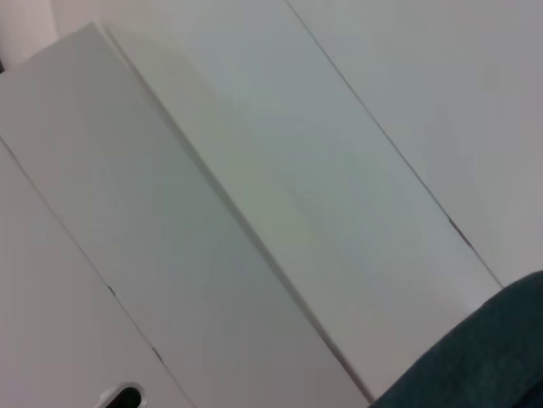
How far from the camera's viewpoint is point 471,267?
28.09 inches

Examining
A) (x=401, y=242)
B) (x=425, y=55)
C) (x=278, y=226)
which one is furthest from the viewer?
(x=278, y=226)

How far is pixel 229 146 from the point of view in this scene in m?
1.118

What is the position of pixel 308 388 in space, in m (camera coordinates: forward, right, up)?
(1.306, 0.083, -0.416)

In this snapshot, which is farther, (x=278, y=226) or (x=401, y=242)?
(x=278, y=226)

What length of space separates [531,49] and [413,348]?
622 millimetres

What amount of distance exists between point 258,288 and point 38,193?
531 millimetres

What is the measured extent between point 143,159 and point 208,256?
0.877 feet

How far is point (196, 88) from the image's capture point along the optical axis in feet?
3.529

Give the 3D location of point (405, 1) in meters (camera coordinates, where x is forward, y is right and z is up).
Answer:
(0.548, 0.127, 0.192)

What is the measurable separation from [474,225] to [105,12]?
926 mm

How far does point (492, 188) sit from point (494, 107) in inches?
3.96

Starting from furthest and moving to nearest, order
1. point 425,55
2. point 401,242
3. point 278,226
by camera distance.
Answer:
point 278,226, point 401,242, point 425,55

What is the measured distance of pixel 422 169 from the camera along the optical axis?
2.216ft

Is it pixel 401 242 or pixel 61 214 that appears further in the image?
pixel 61 214

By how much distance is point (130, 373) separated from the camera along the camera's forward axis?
1.268 meters

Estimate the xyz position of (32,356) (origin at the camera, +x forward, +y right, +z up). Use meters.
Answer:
(1.250, -0.508, -0.324)

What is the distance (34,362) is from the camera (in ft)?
4.098

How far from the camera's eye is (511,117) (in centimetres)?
53.0

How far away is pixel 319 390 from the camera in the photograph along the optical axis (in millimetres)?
1308

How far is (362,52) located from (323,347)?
2.749ft

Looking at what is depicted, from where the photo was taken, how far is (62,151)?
130.8 cm

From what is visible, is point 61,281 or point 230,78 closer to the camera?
point 230,78
